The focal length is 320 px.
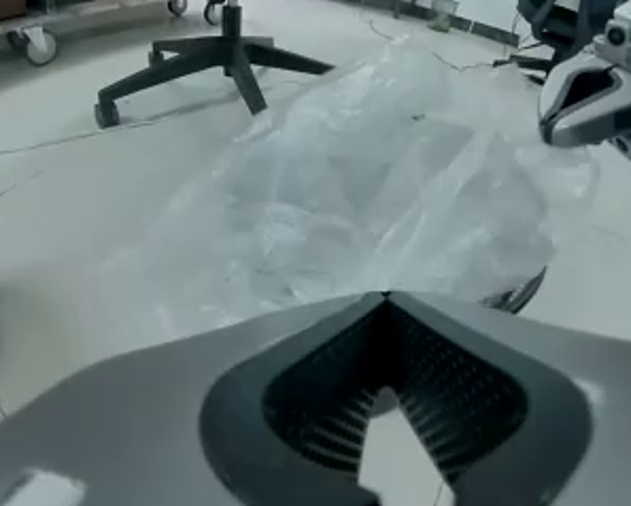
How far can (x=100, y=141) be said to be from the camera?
2.097 feet

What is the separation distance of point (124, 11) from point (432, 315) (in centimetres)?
187.3

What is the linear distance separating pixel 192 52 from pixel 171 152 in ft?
0.859

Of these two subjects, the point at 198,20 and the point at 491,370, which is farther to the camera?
the point at 198,20

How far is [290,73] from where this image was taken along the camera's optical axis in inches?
38.10

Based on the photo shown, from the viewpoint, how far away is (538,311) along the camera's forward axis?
44.3cm

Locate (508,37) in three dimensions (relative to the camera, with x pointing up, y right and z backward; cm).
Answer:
(176.3, 161.7, -195.6)

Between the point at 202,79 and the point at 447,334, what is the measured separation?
1.032 m

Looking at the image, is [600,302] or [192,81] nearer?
[600,302]

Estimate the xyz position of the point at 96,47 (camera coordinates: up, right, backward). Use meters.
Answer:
(0.699, -0.897, -1.000)

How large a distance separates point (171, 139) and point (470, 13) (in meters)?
2.741

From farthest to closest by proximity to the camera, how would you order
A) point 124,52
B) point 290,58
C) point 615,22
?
point 124,52, point 290,58, point 615,22

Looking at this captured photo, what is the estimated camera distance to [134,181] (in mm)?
577

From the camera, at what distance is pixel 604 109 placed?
0.159 metres

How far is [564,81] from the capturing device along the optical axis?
0.187 m

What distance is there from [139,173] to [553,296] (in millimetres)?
769

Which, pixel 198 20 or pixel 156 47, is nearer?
pixel 156 47

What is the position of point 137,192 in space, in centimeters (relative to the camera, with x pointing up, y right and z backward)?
(9.1, -32.2, -56.1)

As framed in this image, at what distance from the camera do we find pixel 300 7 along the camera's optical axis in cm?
191.4

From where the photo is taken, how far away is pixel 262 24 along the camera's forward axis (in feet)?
4.680

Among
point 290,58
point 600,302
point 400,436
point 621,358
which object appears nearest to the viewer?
point 621,358

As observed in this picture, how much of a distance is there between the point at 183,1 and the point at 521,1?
1751mm

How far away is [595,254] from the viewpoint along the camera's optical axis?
1.665 feet
